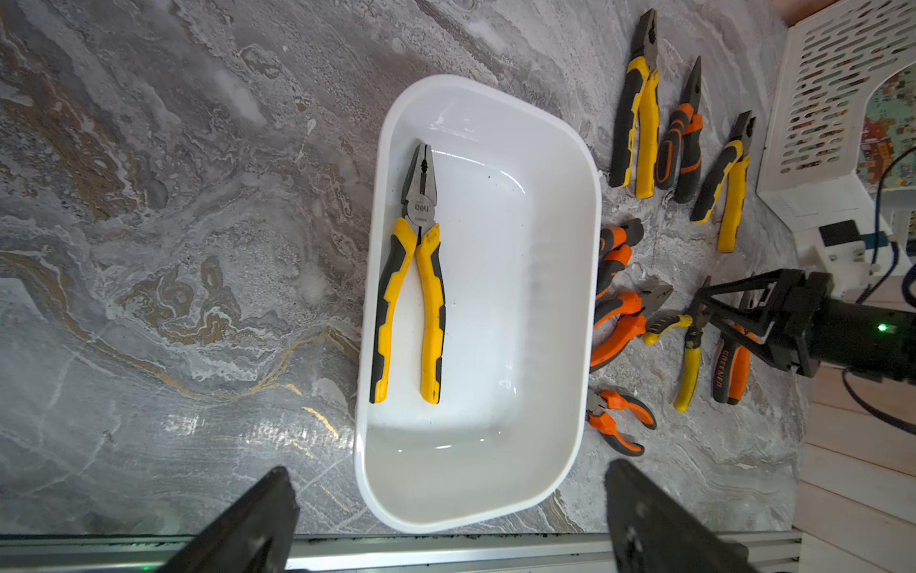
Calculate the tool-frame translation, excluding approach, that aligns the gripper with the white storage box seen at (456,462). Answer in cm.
Shift 0.5 cm to the right and 12.5 cm down.
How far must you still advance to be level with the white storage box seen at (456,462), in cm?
That'd be 9.8 cm.
